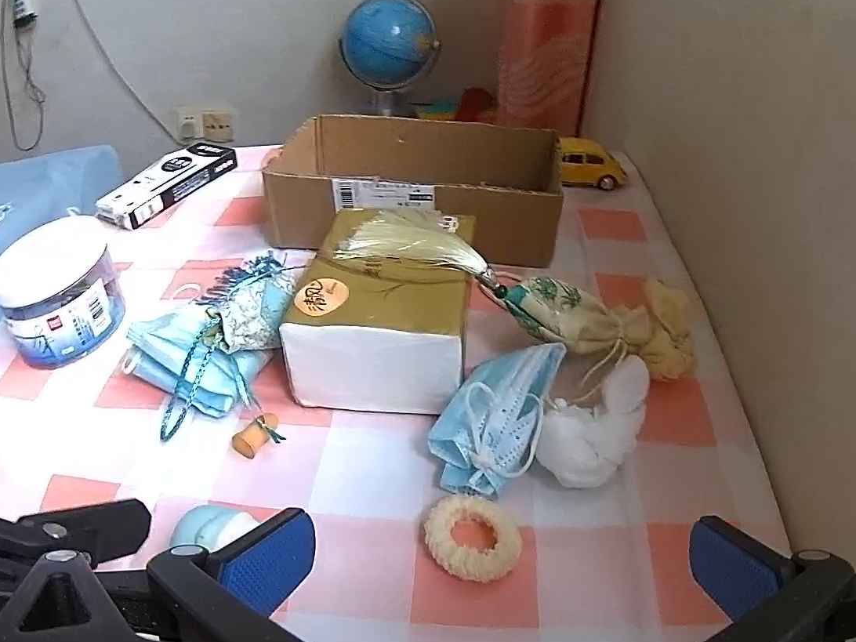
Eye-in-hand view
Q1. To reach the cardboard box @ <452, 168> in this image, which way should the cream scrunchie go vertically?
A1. up

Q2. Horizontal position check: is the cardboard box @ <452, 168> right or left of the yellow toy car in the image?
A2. left

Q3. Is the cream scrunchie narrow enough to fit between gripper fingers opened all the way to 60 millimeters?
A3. yes

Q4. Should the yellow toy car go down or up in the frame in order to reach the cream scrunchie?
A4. down

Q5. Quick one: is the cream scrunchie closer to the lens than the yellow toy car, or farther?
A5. closer

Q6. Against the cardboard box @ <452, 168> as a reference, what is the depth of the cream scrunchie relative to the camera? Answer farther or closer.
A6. closer

